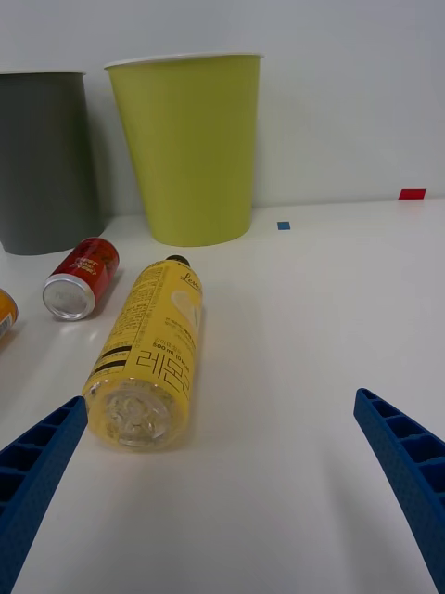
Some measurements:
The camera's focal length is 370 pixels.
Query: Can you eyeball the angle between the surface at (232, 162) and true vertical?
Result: 3 degrees
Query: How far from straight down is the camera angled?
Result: 60 degrees
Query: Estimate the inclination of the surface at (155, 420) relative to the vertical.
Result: 5 degrees
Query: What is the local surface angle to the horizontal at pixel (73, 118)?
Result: 80 degrees
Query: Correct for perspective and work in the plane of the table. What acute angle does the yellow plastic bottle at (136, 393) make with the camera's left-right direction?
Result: 85 degrees
